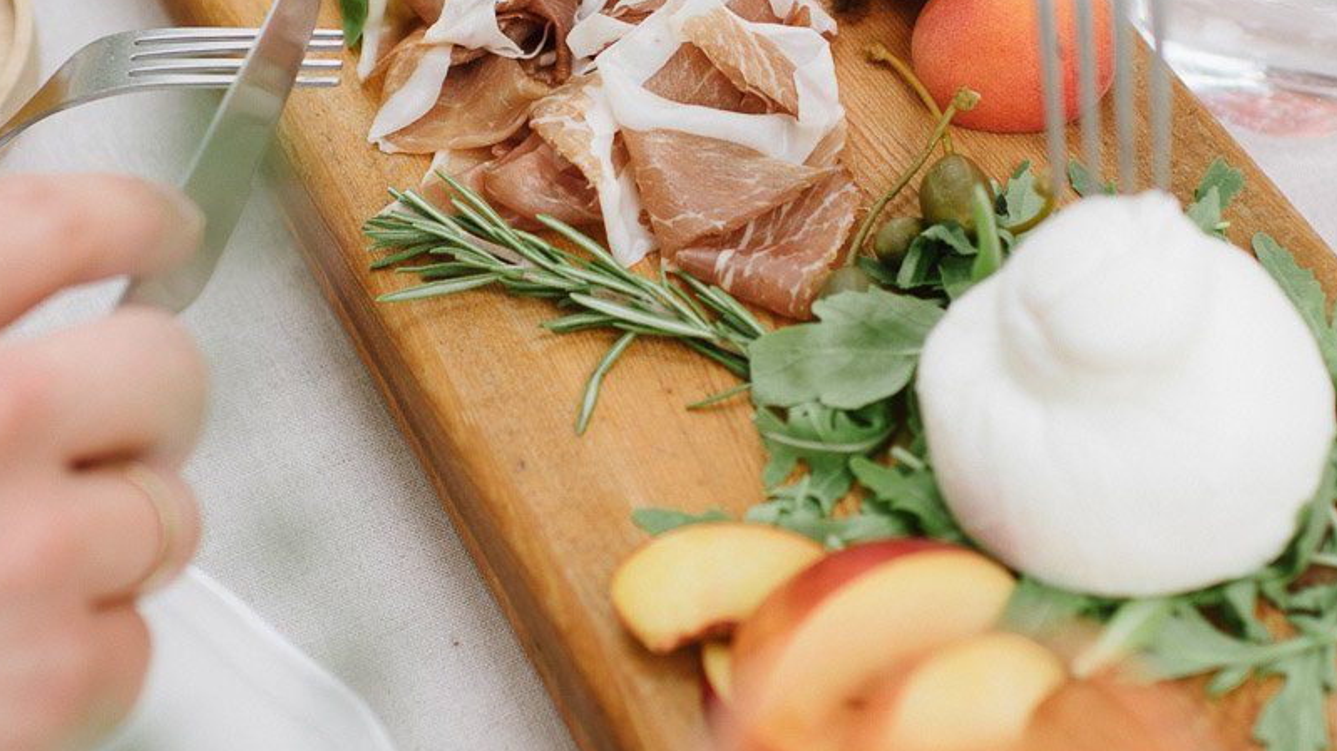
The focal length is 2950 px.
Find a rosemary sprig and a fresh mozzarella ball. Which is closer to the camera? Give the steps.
Rosemary sprig: pixel (553, 280), depth ~ 67.8 cm
Fresh mozzarella ball: pixel (1128, 407), depth ~ 57.9 cm
Compare the depths: 57.9 < 67.8
Closer: fresh mozzarella ball
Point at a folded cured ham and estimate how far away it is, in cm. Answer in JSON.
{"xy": [631, 99], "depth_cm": 68.8}
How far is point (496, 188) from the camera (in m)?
0.692
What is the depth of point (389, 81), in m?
0.725
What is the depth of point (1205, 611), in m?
0.611
